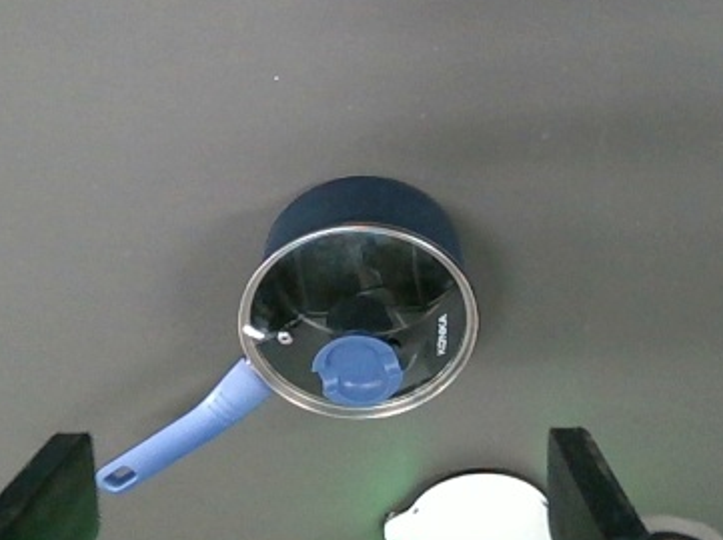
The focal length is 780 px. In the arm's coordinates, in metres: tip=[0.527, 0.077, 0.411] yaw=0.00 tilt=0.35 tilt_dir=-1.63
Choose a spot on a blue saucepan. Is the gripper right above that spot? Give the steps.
Blue saucepan: at (361, 309)
Going straight down, the gripper lands at: (368, 21)
Gap right in the image ≈ -0.007 m
Gap up in the image ≈ -0.188 m
Image right, in the arm's axes = (cos(yaw), sin(yaw)) = (cos(0.00), sin(0.00)) = (1.000, 0.000)
Image up, in the arm's axes = (-sin(yaw), cos(yaw)) = (0.000, 1.000)
Move = gap right * image right + gap up * image up = -0.007 * (1.000, 0.000) + (-0.188) * (0.000, 1.000) = (-0.007, -0.188) m
New position = tip + move = (0.527, 0.077) + (-0.007, -0.188) = (0.520, -0.111) m
Distance to move = sqrt((-0.007)^2 + (-0.188)^2) = 0.188 m
Lined up (within 0.02 m)? 0.188 >= 0.02, so no
